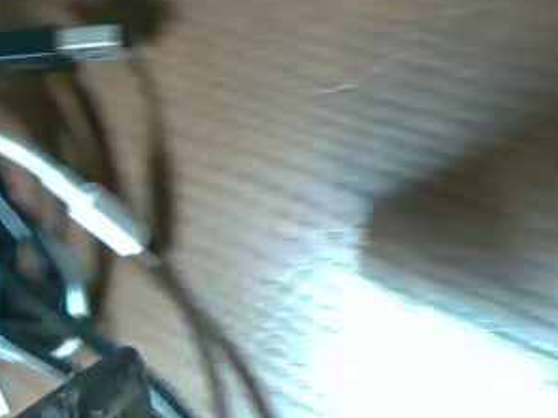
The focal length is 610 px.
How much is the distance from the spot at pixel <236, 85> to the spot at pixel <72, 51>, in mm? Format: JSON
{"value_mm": 38}

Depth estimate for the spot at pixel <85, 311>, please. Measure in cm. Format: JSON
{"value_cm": 17.4}

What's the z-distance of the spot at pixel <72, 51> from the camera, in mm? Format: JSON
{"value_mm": 144}

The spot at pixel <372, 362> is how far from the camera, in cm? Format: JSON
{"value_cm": 13.0}

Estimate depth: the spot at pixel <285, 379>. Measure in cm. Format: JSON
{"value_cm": 14.4}

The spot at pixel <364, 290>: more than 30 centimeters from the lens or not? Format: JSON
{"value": false}

